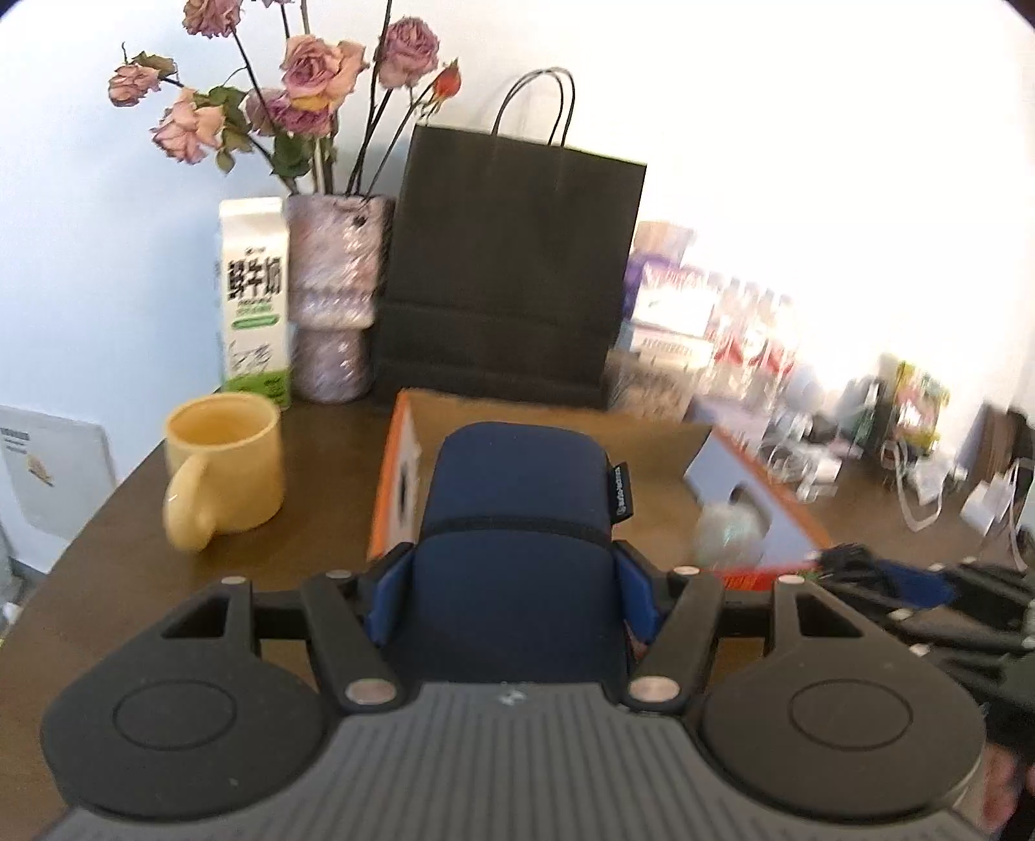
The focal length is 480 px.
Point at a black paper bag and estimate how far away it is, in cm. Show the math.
Pixel: (512, 279)
Edge pixels: (385, 259), (621, 300)
Size in pixels = √((621 - 385)² + (300 - 259)²) = 240 px
True size ≈ 25.9 cm
Depth = focal length × true size / size in pixels = 480 × 25.9 / 240 = 51.8 cm
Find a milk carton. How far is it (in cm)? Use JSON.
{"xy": [254, 311], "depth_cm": 43.5}
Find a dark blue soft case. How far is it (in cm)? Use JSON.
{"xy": [518, 518], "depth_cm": 14.0}
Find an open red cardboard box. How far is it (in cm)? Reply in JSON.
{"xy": [389, 499], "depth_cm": 28.5}
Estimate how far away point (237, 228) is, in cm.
39.5
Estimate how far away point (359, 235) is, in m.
0.461
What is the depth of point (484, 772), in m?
0.044
